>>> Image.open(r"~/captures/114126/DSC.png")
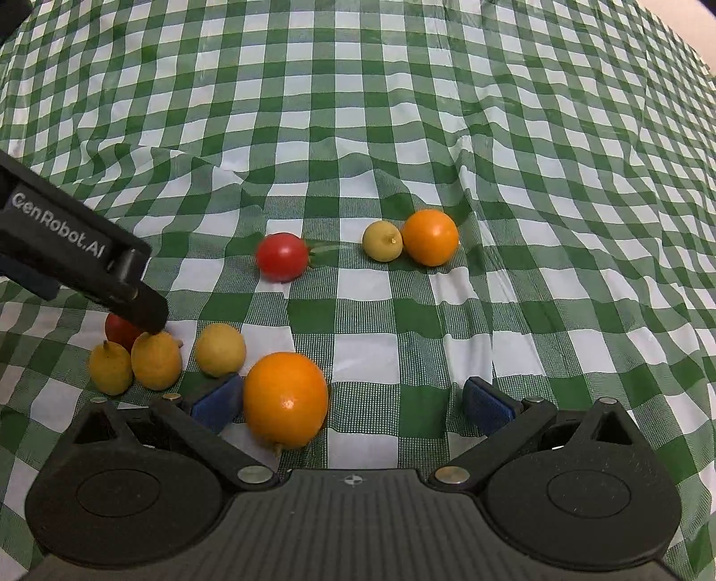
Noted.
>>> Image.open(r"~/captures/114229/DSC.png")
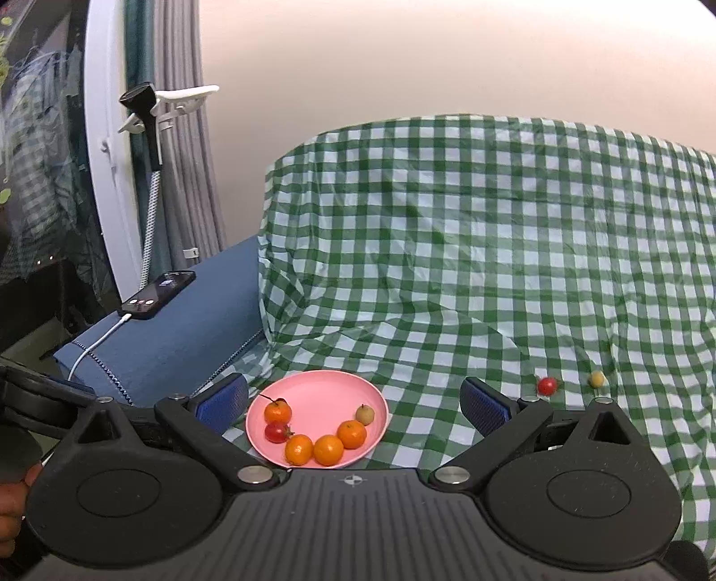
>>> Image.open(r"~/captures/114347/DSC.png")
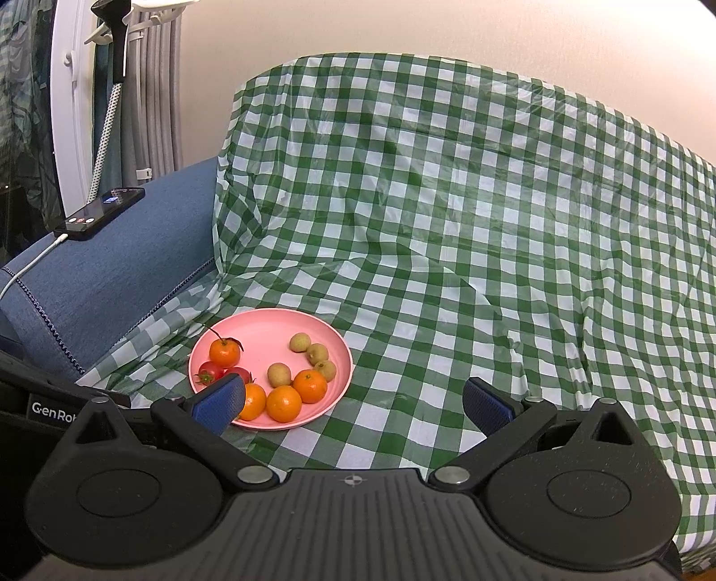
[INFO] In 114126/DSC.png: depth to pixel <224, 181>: 26.9 cm.
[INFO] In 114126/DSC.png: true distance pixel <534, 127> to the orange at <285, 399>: 39.6 cm.
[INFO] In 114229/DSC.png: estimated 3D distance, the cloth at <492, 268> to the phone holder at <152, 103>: 94.2 cm.
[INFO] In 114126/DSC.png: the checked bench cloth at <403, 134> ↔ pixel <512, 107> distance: 15.4 cm.
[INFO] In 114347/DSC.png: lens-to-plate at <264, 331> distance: 44.7 cm.
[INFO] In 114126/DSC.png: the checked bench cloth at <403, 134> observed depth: 31.5 cm.
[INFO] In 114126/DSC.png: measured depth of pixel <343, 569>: 3.5 cm.
